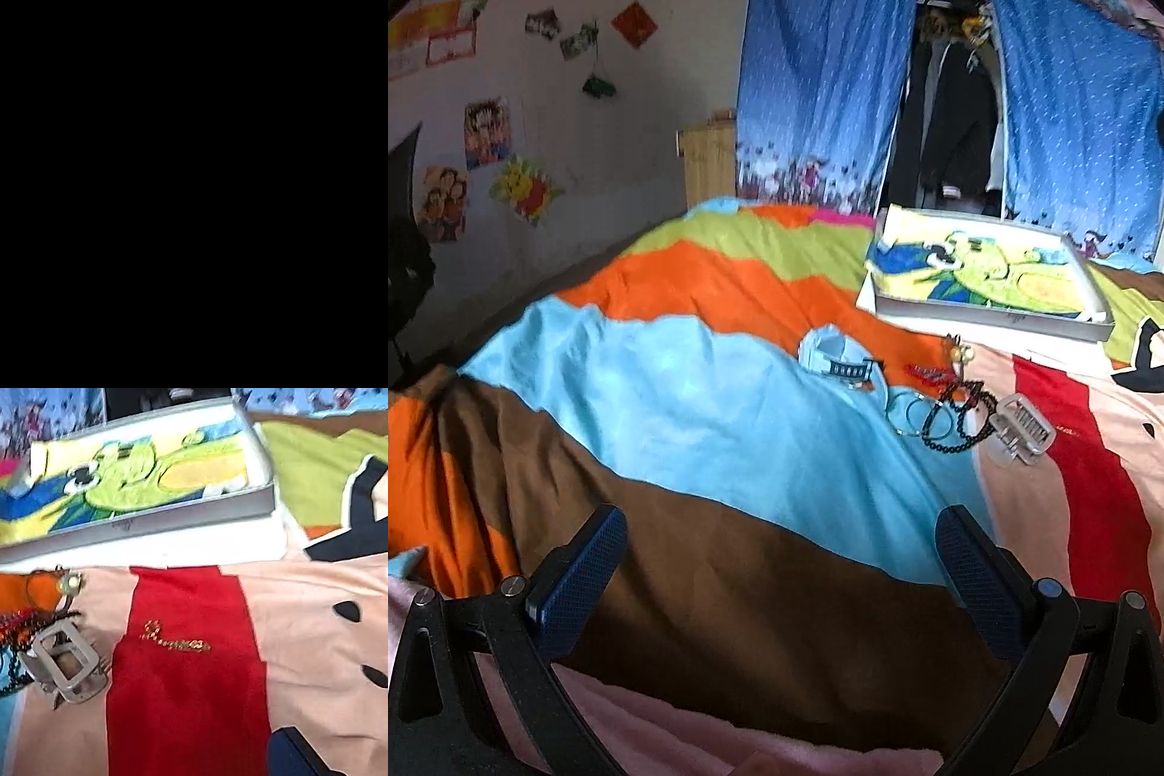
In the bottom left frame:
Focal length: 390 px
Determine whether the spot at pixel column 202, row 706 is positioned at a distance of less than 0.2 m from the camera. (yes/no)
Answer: no
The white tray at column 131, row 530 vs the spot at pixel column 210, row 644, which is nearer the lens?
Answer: The spot at pixel column 210, row 644, by the look of it.
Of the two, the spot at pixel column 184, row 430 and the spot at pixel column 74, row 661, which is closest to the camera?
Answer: It's the spot at pixel column 74, row 661.
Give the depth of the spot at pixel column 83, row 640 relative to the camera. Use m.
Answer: It's about 0.268 m away.
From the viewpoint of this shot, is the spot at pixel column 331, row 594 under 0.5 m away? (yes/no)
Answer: yes
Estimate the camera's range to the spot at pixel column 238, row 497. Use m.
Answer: The camera is 0.379 m from the spot at pixel column 238, row 497.
